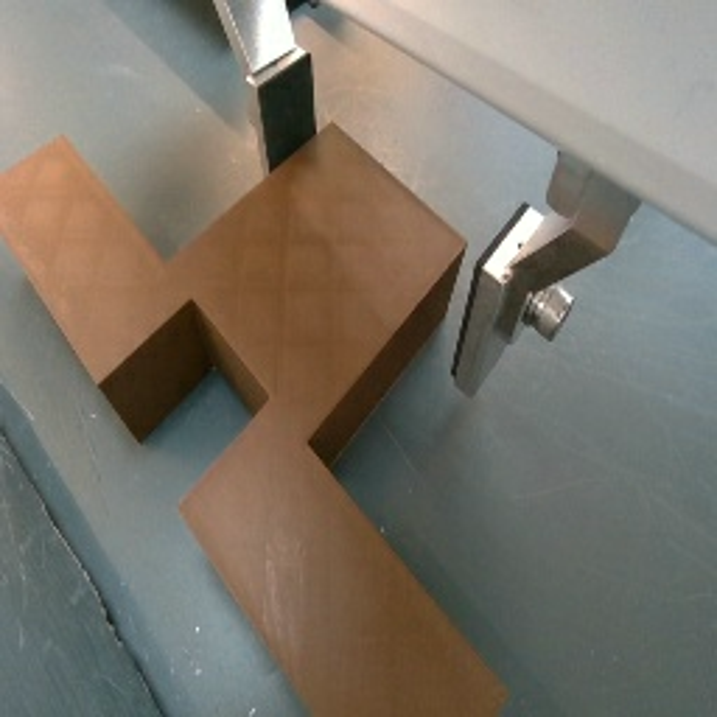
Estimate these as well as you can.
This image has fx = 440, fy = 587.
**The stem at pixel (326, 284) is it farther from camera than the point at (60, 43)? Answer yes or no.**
no

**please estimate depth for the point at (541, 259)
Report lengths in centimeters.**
10.2 centimeters

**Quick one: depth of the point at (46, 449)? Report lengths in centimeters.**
13.7 centimeters

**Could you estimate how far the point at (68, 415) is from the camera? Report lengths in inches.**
5.6 inches

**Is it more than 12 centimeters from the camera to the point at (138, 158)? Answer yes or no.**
yes

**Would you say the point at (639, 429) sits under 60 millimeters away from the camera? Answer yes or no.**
no

